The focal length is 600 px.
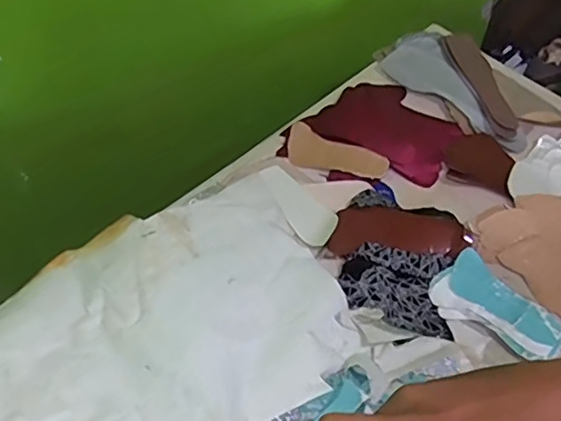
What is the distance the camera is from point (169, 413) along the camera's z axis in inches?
28.09

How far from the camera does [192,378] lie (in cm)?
72.7

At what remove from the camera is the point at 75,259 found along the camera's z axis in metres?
0.845

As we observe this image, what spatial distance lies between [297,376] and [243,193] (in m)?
0.303

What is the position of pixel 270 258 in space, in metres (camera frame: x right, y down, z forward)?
(-0.014, 0.066, 0.835)

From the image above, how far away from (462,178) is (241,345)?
0.446 meters

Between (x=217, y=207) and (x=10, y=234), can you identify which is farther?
(x=10, y=234)

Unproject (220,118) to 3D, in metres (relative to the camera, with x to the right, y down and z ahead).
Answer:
(-0.163, -0.251, 1.659)

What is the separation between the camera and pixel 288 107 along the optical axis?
5.218 feet

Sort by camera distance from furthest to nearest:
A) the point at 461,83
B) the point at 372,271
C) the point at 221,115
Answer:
1. the point at 221,115
2. the point at 461,83
3. the point at 372,271

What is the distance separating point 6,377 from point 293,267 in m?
0.377

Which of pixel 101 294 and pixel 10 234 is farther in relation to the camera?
pixel 10 234

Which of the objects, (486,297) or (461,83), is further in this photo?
(461,83)

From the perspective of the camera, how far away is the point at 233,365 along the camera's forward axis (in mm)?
733

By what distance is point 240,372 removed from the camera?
2.396ft

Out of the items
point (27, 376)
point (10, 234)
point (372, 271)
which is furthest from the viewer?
point (10, 234)

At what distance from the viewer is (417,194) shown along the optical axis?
3.074ft

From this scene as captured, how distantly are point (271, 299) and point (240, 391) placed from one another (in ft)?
0.410

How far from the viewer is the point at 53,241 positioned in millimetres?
1501

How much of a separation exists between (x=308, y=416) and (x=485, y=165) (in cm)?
49.7

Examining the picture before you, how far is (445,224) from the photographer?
84.1cm

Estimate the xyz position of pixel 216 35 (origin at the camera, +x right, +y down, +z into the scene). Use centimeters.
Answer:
(-16.0, -43.8, 151.8)

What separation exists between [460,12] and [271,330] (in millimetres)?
1123
